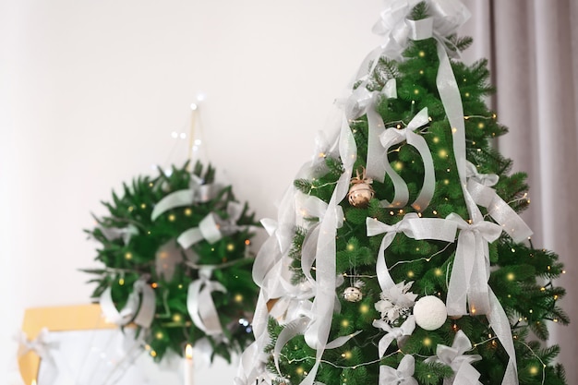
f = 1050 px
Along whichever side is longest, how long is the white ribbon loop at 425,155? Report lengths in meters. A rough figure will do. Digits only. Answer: 0.2
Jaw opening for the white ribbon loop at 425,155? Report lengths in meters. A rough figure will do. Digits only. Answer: 0.1
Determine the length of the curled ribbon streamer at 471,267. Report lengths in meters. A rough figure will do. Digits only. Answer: 0.2
